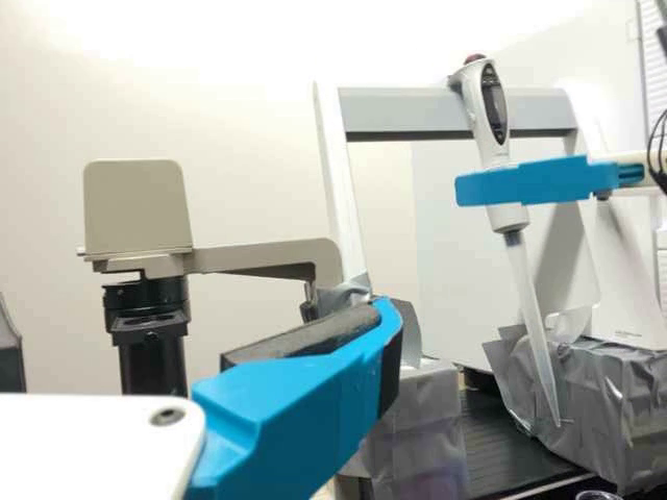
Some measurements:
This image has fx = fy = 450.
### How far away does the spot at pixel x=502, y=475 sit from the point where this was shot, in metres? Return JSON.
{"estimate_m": 0.434}

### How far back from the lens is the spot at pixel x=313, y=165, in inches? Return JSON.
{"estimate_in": 39.9}

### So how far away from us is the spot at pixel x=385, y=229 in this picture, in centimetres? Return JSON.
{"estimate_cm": 104.6}

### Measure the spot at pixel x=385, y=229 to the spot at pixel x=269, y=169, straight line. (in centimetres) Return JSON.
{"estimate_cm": 29.4}

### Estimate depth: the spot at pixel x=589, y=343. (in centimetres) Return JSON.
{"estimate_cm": 45.5}

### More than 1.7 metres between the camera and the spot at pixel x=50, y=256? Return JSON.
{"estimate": false}

